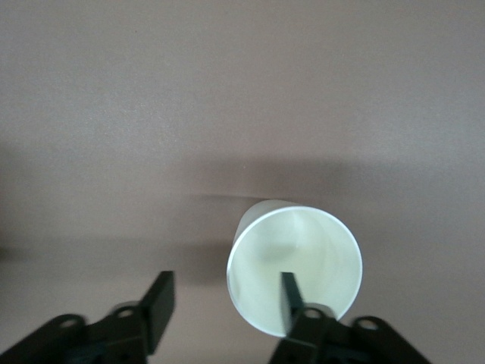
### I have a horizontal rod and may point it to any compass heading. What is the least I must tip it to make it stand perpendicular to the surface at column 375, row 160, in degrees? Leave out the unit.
90

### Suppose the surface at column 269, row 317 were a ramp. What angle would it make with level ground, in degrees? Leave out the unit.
88

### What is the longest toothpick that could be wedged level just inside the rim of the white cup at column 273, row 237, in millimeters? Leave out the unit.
73

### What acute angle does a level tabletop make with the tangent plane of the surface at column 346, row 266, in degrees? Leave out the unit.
86

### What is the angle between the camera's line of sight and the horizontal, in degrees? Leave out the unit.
82

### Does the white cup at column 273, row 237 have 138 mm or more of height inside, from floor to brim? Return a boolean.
false

